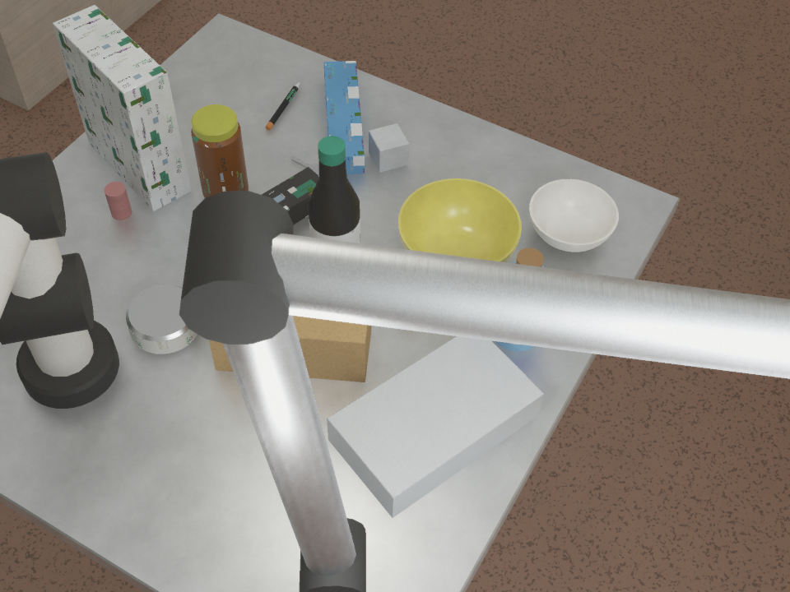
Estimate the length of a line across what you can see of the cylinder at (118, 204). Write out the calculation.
Actual size ≈ 5.1 cm
Edges: (112, 182), (123, 219)
Size in pixels = √((123 − 112)² + (219 − 182)²) = 39 px
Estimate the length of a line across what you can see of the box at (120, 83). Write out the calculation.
Actual size ≈ 26.3 cm
Edges: (97, 7), (158, 208)
Size in pixels = √((158 − 97)² + (208 − 7)²) = 210 px
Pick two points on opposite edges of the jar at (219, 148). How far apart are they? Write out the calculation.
Actual size ≈ 6.0 cm
Edges: (195, 153), (242, 145)
Size in pixels = √((242 − 195)² + (153 − 145)²) = 48 px
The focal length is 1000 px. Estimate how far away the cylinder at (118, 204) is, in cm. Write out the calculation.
Distance = focal length × actual size ÷ size in pixels = 1000 × 5.1 ÷ 39 = 130.8 cm
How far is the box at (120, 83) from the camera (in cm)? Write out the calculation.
Distance = focal length × actual size ÷ size in pixels = 1000 × 26.3 ÷ 210 = 125.2 cm
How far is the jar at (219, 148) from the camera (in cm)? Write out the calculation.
Distance = focal length × actual size ÷ size in pixels = 1000 × 6.0 ÷ 48 = 125.0 cm
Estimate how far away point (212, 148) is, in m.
1.25
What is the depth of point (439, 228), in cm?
131.1
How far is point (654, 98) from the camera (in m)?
2.55
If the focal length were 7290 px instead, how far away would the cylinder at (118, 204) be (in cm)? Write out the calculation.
Distance = focal length × actual size ÷ size in pixels = 7290 × 5.1 ÷ 39 = 953.3 cm
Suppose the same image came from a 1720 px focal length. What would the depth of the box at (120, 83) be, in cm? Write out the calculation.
Distance = focal length × actual size ÷ size in pixels = 1720 × 26.3 ÷ 210 = 215.4 cm
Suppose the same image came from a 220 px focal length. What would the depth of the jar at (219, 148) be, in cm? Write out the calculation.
Distance = focal length × actual size ÷ size in pixels = 220 × 6.0 ÷ 48 = 27.5 cm
